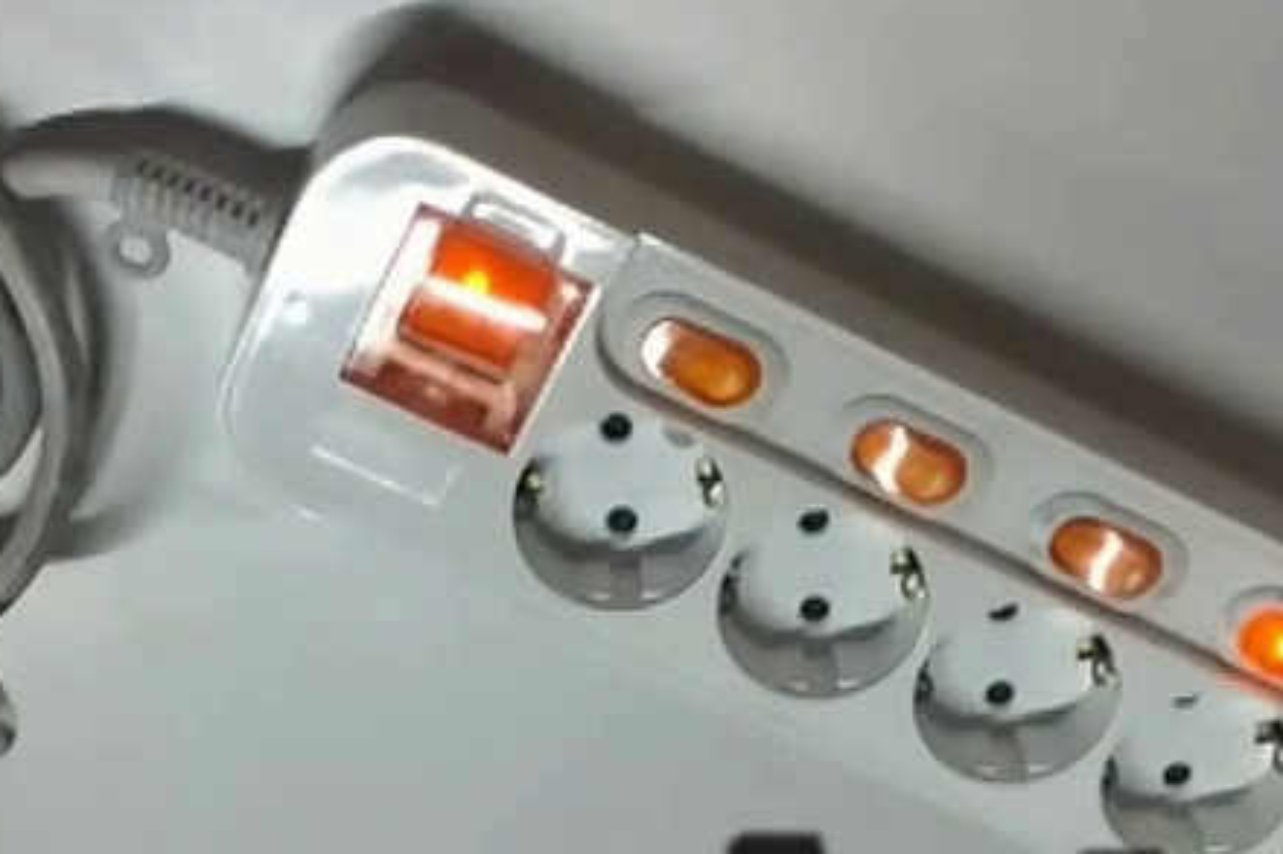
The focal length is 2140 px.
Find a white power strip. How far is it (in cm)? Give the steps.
Location: (946, 572)
Opposite edges: (907, 788), (1089, 409)
Span in the image = sqrt((1089 - 907)^2 + (788 - 409)^2) = 420 px
Actual span: about 7.9 cm
Distance = focal length * actual span / span in the image = 2140 * 7.9 / 420 = 40.3 cm
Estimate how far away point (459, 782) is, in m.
0.465
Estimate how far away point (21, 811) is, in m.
0.470
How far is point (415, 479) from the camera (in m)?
0.385
